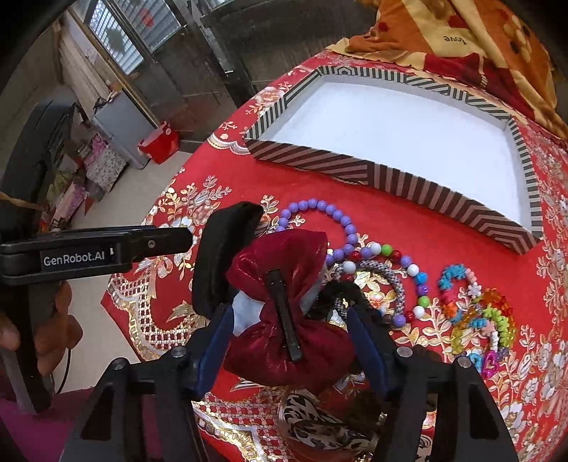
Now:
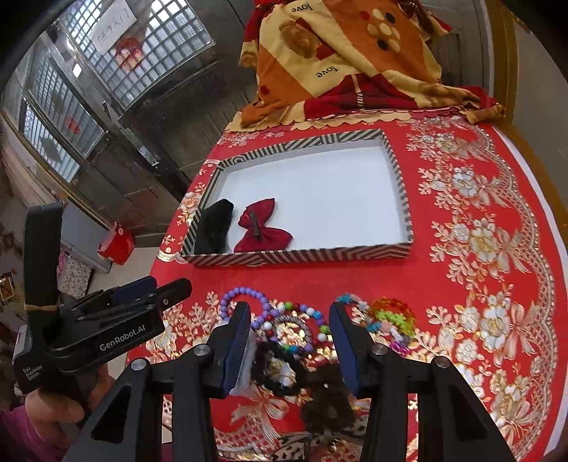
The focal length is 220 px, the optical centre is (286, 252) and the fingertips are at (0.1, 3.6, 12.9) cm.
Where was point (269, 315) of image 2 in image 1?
[356, 252]
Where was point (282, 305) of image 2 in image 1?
[377, 245]
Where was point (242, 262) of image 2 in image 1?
[329, 170]
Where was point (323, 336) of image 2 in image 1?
[422, 311]
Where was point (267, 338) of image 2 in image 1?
[343, 281]
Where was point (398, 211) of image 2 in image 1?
[520, 202]
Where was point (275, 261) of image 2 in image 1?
[382, 184]
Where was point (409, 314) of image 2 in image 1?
[512, 322]
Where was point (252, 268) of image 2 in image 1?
[341, 184]
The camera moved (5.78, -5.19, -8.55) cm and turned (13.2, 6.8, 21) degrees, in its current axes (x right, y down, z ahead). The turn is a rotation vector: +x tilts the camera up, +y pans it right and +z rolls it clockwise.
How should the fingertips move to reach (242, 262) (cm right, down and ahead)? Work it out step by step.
Match in image 1: (329, 170)
Lens distortion: too large to triangulate
Depth ≈ 30.1 cm
Right of the camera = (x - centre x) · depth / focal length = (242 - 286) · 30.1 / 220 = -6.0 cm
Down from the camera = (y - centre y) · depth / focal length = (262 - 252) · 30.1 / 220 = 1.4 cm
Offset = (right, down, depth) - fingertips = (-6.0, 1.4, 30.1) - (0.1, 3.6, 12.9) = (-6.1, -2.2, 17.2) cm
Would closing now pinch that exact spot? no
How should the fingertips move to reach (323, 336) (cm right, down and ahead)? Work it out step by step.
Match in image 1: (422, 311)
Lens distortion: too large to triangulate
Depth ≈ 21.8 cm
Right of the camera ≈ 4.0 cm
Down from the camera ≈ 9.0 cm
Offset = (right, down, depth) - fingertips = (4.0, 9.0, 21.8) - (0.1, 3.6, 12.9) = (3.9, 5.4, 8.9) cm
Would closing now pinch that exact spot? no
